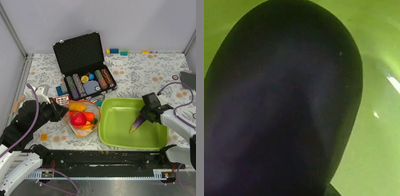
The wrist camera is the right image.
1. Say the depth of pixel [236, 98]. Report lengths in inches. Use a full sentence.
Measured from the camera, pixel [236, 98] is 4.1 inches away.
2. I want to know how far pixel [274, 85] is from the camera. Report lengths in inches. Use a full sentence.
Pixel [274, 85] has a depth from the camera of 4.1 inches.
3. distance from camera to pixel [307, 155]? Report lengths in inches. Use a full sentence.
Seen from the camera, pixel [307, 155] lies at a depth of 4.3 inches.
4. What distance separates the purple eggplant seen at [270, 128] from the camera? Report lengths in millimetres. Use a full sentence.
In camera coordinates, the purple eggplant seen at [270, 128] has a depth of 104 millimetres.
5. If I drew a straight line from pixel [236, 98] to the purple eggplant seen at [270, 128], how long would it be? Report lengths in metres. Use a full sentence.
The straight-line distance between pixel [236, 98] and the purple eggplant seen at [270, 128] is 0.013 metres.
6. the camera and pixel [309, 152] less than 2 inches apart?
nope
